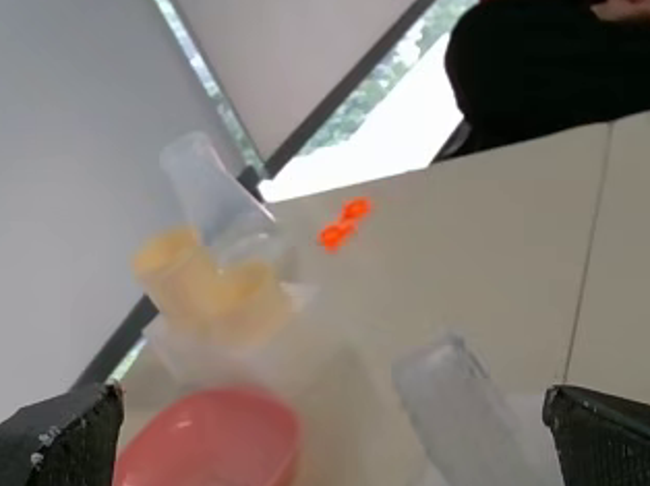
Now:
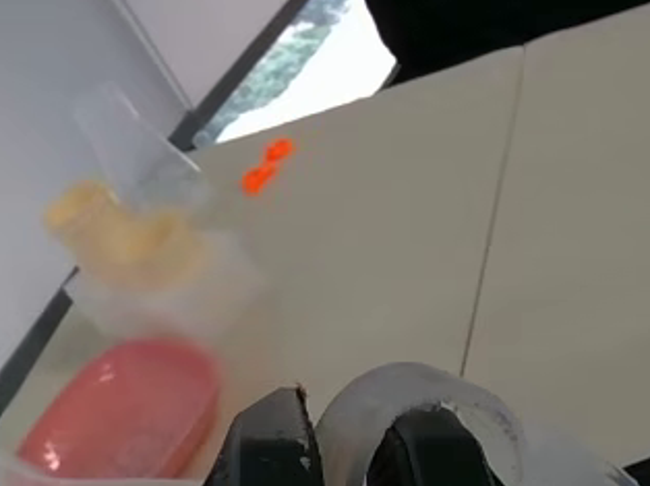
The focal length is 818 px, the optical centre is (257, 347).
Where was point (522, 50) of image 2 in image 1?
[608, 128]
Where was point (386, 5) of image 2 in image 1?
[467, 74]
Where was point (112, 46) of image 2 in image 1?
[191, 96]
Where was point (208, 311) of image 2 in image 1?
[291, 365]
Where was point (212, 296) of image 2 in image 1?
[296, 351]
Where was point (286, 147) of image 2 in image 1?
[364, 207]
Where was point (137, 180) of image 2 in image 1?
[218, 230]
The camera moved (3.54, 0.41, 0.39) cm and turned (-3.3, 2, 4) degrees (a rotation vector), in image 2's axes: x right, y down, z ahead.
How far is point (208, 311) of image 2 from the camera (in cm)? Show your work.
Same point in image 1: (291, 365)
Lens distortion: small
With the camera's turn undone = (291, 365) rotated by (3.3, -2, -4) degrees = (262, 316)
Parallax in x = 262 - 208 = 54 px
Pixels from centre = 262 - 257 = 5 px
Depth = (focal length × move right - pixels from centre × move ahead) / parallax = (818 × 3.54 - 5 × 0.39) / 54 = (2895.72 - 1.95) / 54 = 2893.77 / 54 = 53.6 cm
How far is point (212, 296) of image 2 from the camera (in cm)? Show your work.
Same point in image 1: (296, 351)
Lens distortion: small
With the camera's turn undone = (296, 351) rotated by (3.3, -2, -4) degrees = (266, 302)
Parallax in x = 266 - 212 = 54 px
Pixels from centre = 266 - 257 = 9 px
Depth = (focal length × move right - pixels from centre × move ahead) / parallax = (818 × 3.54 - 9 × 0.39) / 54 = (2895.72 - 3.51) / 54 = 2892.21 / 54 = 53.6 cm
